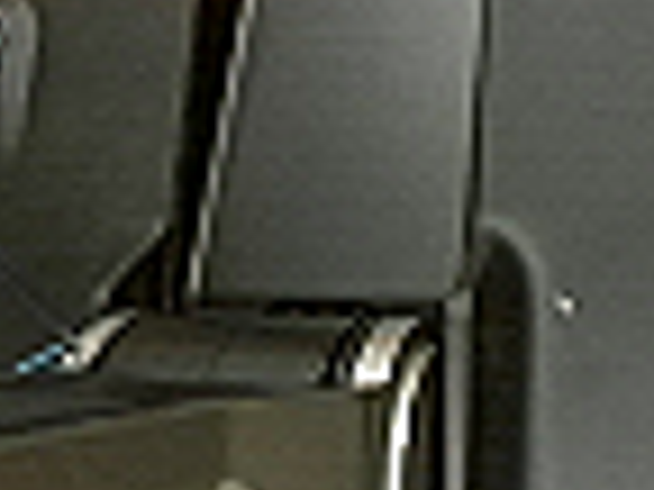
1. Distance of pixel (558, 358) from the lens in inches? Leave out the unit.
15.3
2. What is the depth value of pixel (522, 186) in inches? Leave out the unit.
16.4
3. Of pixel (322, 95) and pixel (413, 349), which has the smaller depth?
pixel (413, 349)
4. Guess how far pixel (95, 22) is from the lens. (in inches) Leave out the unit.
22.6
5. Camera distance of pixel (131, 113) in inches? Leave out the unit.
21.5
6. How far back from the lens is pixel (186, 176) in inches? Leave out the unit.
20.8
